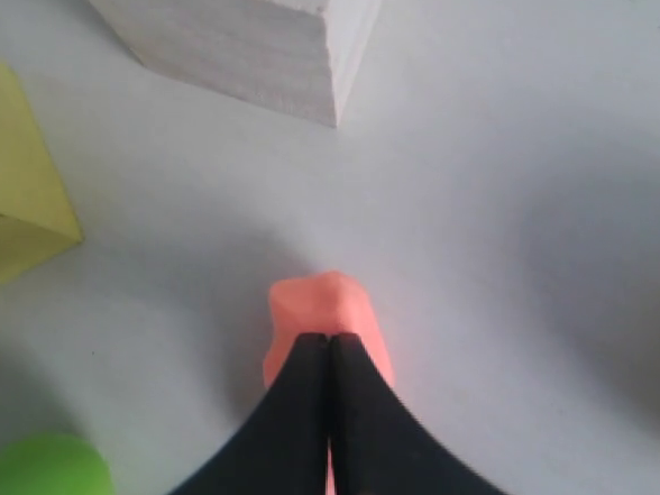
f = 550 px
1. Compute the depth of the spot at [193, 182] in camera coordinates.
6.2 inches
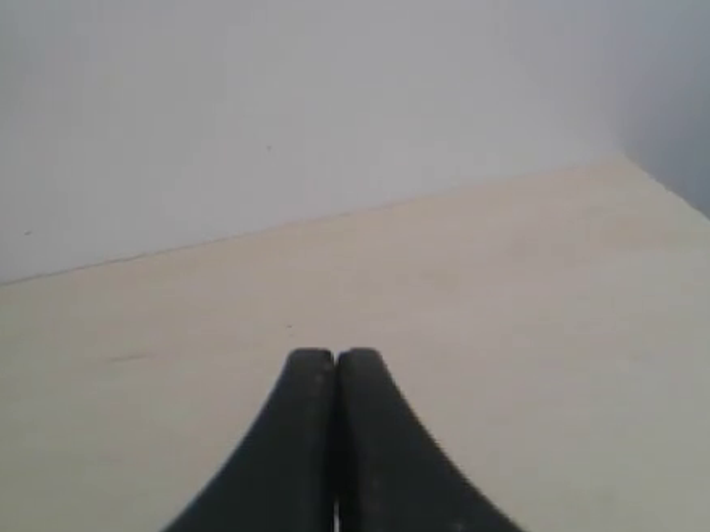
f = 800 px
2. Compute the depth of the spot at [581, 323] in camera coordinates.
22.4 inches
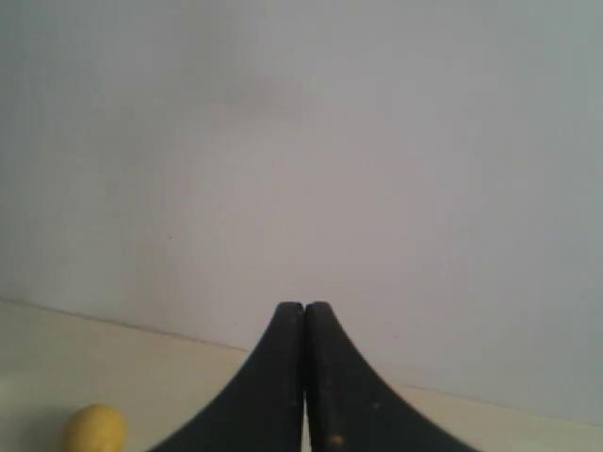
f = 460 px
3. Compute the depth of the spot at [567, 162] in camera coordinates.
18.9 inches
